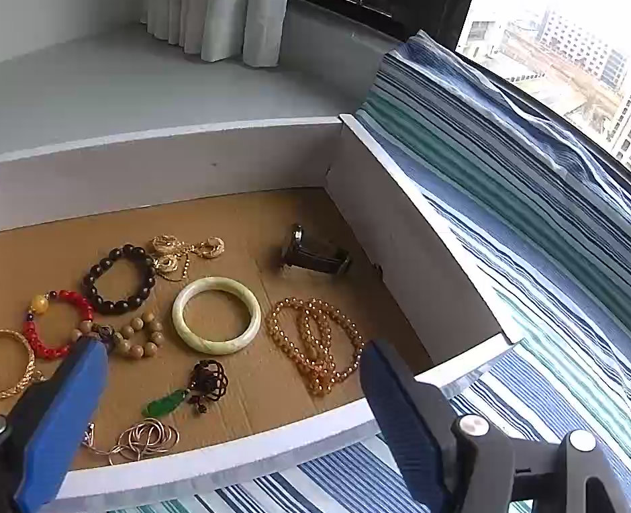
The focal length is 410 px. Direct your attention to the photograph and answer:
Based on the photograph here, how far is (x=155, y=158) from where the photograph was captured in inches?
14.81

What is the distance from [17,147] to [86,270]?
0.866 feet

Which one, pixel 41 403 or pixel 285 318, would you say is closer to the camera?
pixel 41 403

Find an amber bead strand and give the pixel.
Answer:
(313, 345)

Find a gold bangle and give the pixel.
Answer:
(1, 361)

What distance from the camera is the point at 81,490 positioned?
0.161 m

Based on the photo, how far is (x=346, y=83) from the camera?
695 millimetres

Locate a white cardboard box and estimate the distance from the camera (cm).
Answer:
[131,172], 37.5 cm

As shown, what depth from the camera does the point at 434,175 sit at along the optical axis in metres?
0.600

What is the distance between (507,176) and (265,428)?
1.581 ft

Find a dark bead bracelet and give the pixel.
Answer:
(121,278)

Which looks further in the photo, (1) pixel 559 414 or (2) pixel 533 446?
(1) pixel 559 414

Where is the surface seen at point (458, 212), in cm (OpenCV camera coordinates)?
(20.3, -5.8, 55.3)

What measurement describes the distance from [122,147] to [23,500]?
1.166 ft

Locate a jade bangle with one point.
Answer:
(217, 315)

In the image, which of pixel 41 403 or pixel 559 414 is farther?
pixel 559 414

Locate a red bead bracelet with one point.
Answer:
(58, 321)

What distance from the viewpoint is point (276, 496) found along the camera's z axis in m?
0.273

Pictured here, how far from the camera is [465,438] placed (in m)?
0.078

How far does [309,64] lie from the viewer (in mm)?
712

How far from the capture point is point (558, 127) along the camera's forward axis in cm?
52.1

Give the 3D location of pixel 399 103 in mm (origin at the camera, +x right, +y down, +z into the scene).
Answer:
(142, -239, 620)

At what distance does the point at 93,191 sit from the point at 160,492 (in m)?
0.296
